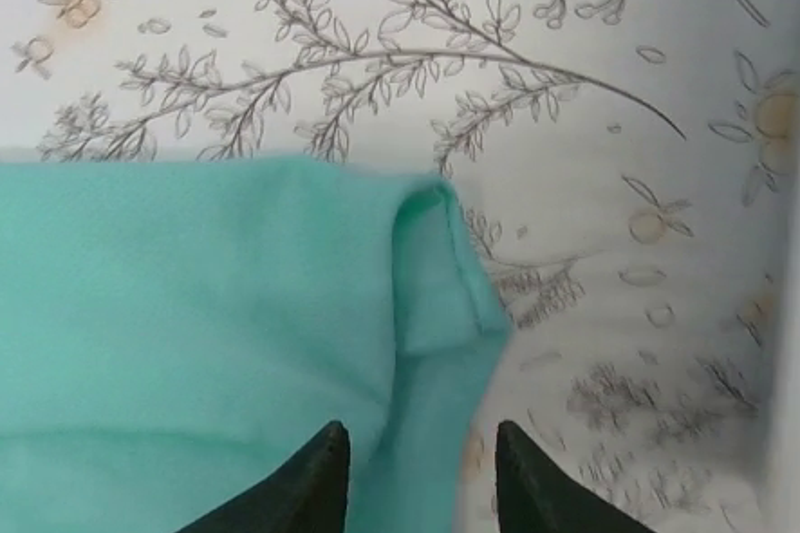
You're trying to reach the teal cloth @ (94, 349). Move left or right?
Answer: left
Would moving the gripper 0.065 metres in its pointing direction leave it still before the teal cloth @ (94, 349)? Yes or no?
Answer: No.
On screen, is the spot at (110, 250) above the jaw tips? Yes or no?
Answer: Yes.
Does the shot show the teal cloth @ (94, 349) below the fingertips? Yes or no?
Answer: No.
